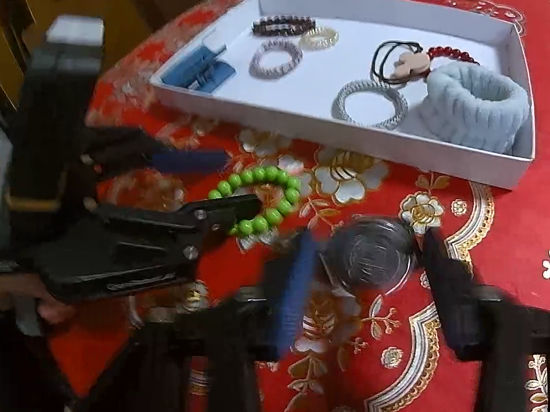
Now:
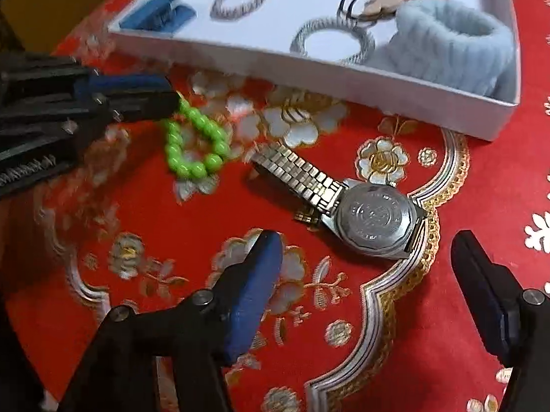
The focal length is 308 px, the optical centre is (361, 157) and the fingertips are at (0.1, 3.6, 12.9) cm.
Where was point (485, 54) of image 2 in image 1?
[505, 116]
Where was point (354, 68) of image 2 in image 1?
[393, 133]
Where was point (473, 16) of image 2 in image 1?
[494, 79]
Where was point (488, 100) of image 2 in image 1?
[509, 157]
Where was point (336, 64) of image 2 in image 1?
[377, 130]
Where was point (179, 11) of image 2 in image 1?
[218, 68]
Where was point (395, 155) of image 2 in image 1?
[432, 207]
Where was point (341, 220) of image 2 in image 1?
[392, 265]
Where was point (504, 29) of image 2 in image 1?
[520, 90]
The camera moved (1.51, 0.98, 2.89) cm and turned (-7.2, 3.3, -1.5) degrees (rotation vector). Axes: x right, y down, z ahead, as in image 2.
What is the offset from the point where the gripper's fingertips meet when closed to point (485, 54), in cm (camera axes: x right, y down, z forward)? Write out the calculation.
In image 1: (505, 116)
Lens distortion: too large to triangulate
Estimated depth ≈ 14.8 cm
Right of the camera ≈ 6.6 cm
Down from the camera ≈ -5.5 cm
Offset = (right, down, depth) - fingertips = (6.6, -5.5, 14.8) - (0.1, 3.6, 12.9) = (6.5, -9.1, 1.9) cm
Between the fingers? no
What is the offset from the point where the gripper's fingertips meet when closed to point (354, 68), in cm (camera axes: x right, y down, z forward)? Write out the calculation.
In image 1: (393, 133)
Lens distortion: too large to triangulate
Estimated depth ≈ 15.7 cm
Right of the camera ≈ -0.4 cm
Down from the camera ≈ -4.7 cm
Offset = (right, down, depth) - fingertips = (-0.4, -4.7, 15.7) - (0.1, 3.6, 12.9) = (-0.5, -8.3, 2.8) cm
Between the fingers? no
